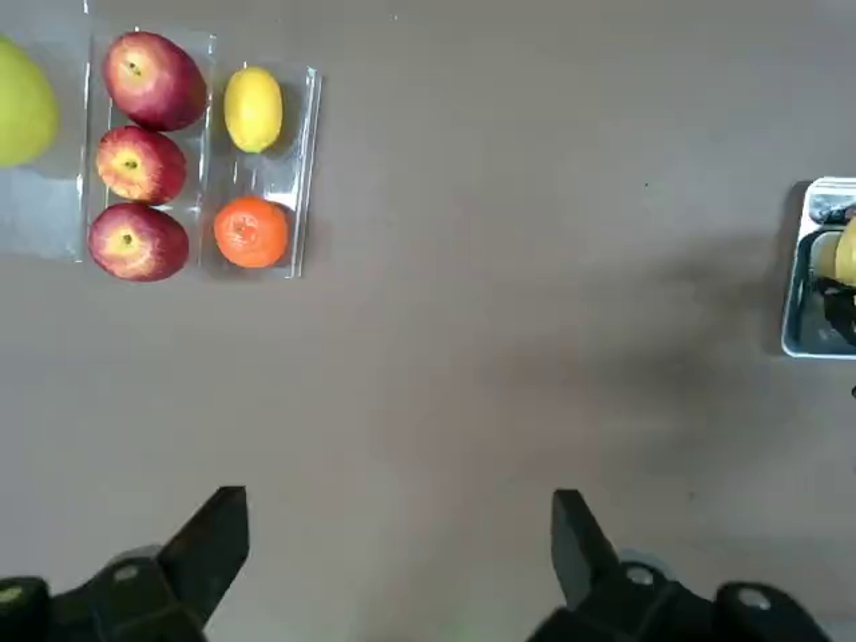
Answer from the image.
Which way and how far, horizontally and vertically, to line the fingers up with the orange at x=250, y=228? Report lengths in inches. Reply in plain English. Translate 7.1 in to the left and 4.1 in up.
How far is it, along the gripper's heading, from the fingertips to the orange at x=250, y=228? Report lengths in inches. Reply in plain English. Approximately 15.1 in.
